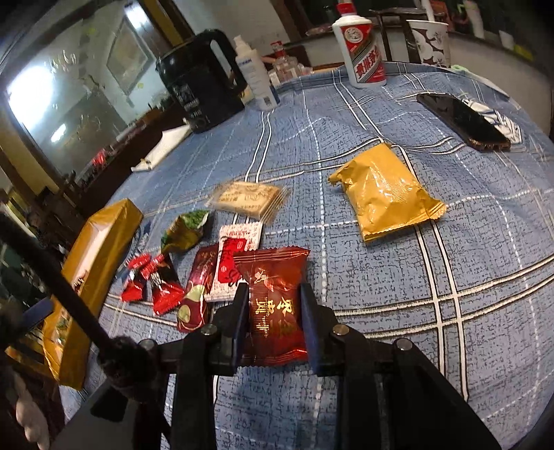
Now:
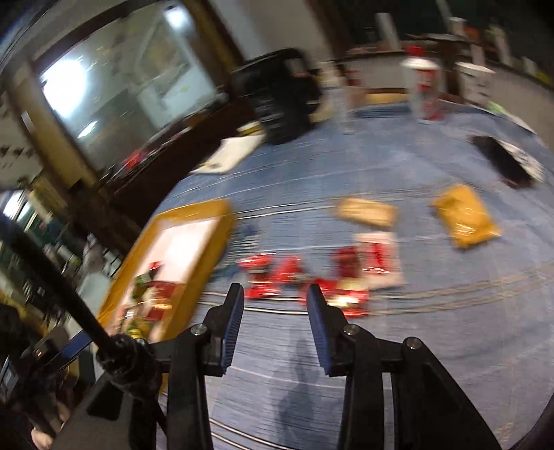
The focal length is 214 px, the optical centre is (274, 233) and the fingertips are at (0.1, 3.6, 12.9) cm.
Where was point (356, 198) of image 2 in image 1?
[240, 182]
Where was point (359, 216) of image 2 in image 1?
[232, 203]
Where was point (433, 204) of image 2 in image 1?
[335, 176]
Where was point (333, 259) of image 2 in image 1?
[195, 259]
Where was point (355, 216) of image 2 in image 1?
[229, 204]
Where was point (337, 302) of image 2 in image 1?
[181, 314]
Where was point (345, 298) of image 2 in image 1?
[186, 310]
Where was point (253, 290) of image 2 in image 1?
[127, 293]
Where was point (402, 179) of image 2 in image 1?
[306, 151]
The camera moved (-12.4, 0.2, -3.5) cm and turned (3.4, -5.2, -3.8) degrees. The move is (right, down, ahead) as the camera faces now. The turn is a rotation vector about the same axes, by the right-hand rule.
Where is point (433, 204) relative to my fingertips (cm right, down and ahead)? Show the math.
Match in image 1: (335, 176)
Lens distortion: too large to triangulate
Depth by eye ≈ 19.9 cm
Right of the camera ≈ 18.7 cm
Down from the camera ≈ -3.5 cm
Offset = (right, down, depth) − fingertips = (18.7, -3.5, 19.9) − (0.1, 3.6, 12.9) = (18.6, -7.1, 7.0) cm
Would the fingertips close on that exact spot? no
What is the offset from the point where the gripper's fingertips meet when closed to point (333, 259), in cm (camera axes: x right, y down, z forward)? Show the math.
Match in image 1: (195, 259)
Lens distortion: small
Without the rotation = (195, 259) rotated by (-3.4, 5.2, 3.8) degrees = (214, 266)
Parallax in x = 214 − 333 = -119 px
Pixels from centre = 214 − 274 = -60 px
Depth = (focal length × move right − pixels from centre × move ahead) / parallax = (214 × (-12.4) − (-60) × (-3.5)) / (-119) = (-2653.6 − 210) / (-119) = -2863.6 / (-119) = 24.1 cm
Right of the camera ≈ 6.8 cm
Down from the camera ≈ 2.9 cm
Offset = (right, down, depth) − fingertips = (6.8, 2.9, 24.1) − (0.1, 3.6, 12.9) = (6.7, -0.7, 11.2) cm
Would the fingertips close on that exact spot? no
